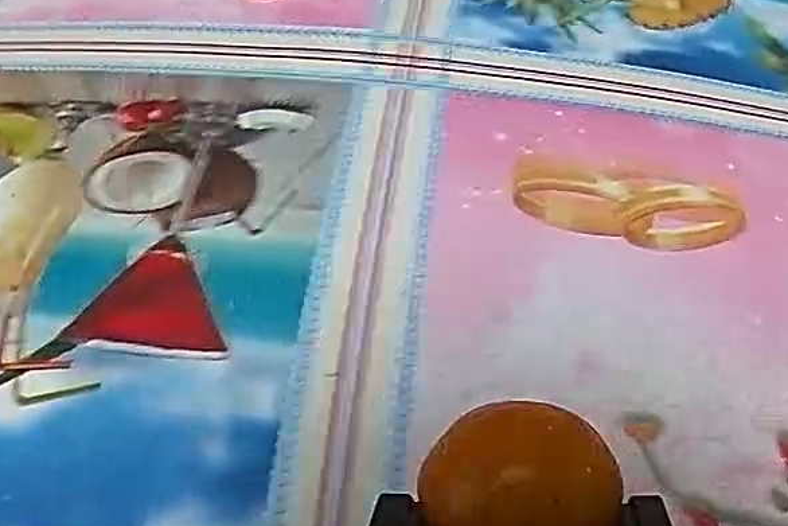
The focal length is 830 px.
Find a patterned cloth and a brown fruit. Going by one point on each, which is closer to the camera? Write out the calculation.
Patterned cloth: at (205, 135), depth ≈ 18.0 cm
Brown fruit: at (518, 494), depth ≈ 11.3 cm
Depths: 11.3 < 18.0
Closer to the camera: brown fruit
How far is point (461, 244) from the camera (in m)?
0.171
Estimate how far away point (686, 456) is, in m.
0.148
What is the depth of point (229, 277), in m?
0.158
